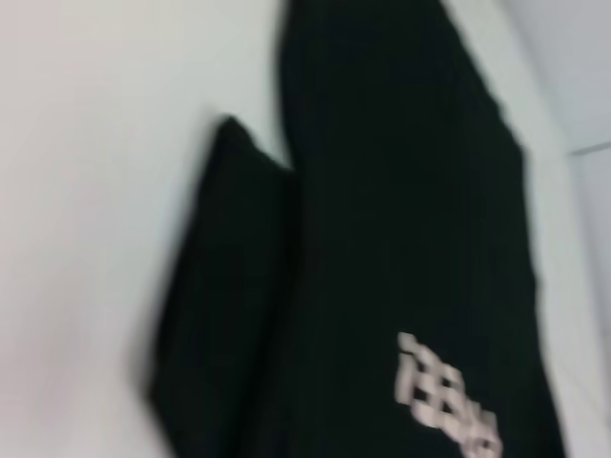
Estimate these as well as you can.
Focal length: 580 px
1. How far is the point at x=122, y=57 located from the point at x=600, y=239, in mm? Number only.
1058
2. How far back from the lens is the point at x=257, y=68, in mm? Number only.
341
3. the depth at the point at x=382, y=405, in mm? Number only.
353
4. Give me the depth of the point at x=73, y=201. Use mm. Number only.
213
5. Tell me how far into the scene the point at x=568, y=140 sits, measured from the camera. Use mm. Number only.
1189
